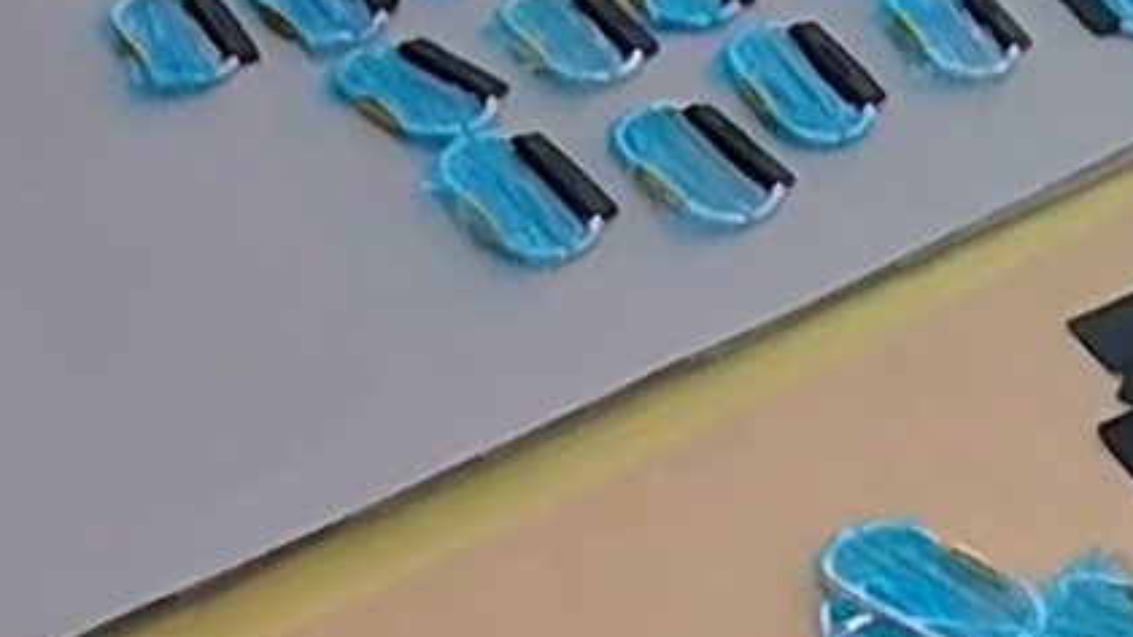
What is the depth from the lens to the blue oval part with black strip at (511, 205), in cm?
52.9
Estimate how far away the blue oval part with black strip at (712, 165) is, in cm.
54.3
